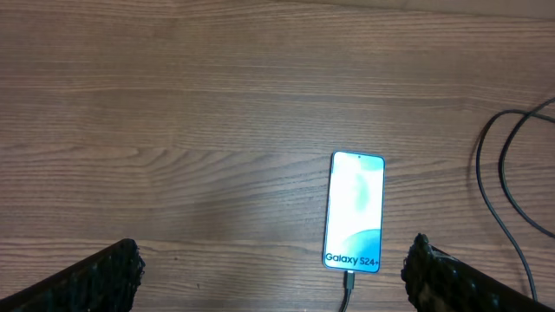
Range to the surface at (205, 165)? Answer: About 39 cm.
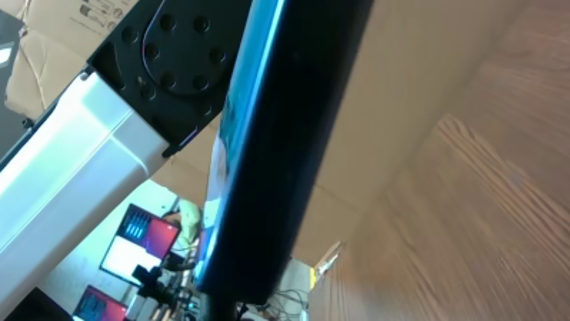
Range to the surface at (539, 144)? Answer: About 54 cm.
